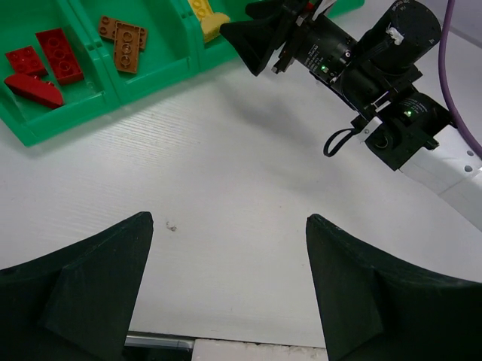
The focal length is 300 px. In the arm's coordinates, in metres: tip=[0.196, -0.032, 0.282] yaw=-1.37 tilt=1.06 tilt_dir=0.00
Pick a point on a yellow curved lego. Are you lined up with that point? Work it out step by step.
Yellow curved lego: at (212, 20)
Going straight down, the gripper lands at: (166, 224)
Error right in the picture: about 0.050 m
Error up in the picture: about 0.300 m
Picture right, in the arm's axes = (cos(yaw), sin(yaw)) = (cos(-1.37), sin(-1.37)) = (0.199, -0.980)
Picture up, in the arm's axes = (-sin(yaw), cos(yaw)) = (0.980, 0.199)
Move = error right * picture right + error up * picture up = 0.050 * (0.199, -0.980) + 0.300 * (0.980, 0.199) = (0.304, 0.011) m
New position = tip + move = (0.196, -0.032) + (0.304, 0.011) = (0.500, -0.021) m
Length of the move = sqrt(0.304^2 + 0.011^2) = 0.304 m
Lined up (within 0.02 m)? 0.304 >= 0.02, so no
